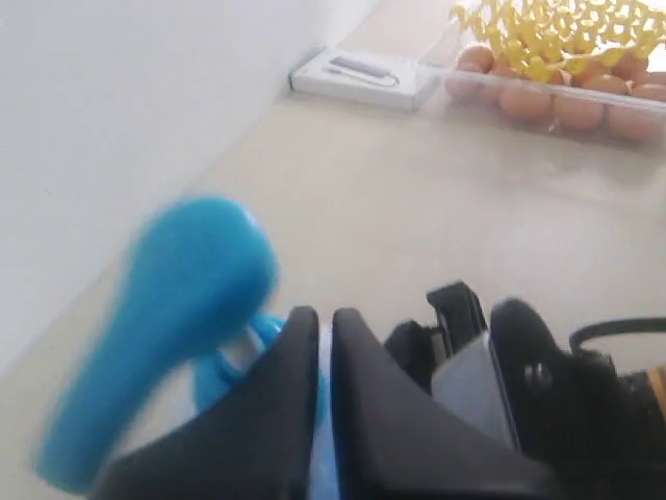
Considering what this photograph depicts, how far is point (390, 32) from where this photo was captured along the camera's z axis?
2.894 ft

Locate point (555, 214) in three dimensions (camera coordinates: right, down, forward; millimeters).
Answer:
(214, -12, 492)

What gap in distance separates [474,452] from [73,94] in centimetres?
43.7

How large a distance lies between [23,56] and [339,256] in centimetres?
29.3

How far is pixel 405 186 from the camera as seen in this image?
1.793 feet

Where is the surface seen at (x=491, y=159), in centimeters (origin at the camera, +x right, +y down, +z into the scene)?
(17.9, -7.4, 57.2)

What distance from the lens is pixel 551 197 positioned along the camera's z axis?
1.680 feet

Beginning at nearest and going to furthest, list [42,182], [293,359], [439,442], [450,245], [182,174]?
[439,442]
[293,359]
[42,182]
[450,245]
[182,174]

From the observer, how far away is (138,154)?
1.635ft

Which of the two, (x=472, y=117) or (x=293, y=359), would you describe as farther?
(x=472, y=117)

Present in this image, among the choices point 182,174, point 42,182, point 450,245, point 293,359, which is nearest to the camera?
point 293,359

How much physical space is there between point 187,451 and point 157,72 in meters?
0.487

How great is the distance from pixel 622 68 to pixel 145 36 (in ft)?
1.797

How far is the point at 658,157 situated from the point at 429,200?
9.83 inches

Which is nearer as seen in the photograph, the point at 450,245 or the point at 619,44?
the point at 450,245

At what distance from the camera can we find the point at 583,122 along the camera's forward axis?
59.2 cm

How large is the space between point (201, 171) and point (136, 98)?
137 mm

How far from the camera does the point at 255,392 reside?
8.5cm

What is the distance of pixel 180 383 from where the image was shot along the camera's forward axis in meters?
0.394

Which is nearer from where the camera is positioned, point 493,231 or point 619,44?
point 493,231

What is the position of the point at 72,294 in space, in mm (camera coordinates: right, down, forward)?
(-234, 61, 467)

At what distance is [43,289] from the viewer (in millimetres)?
434

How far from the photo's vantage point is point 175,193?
56.3 centimetres
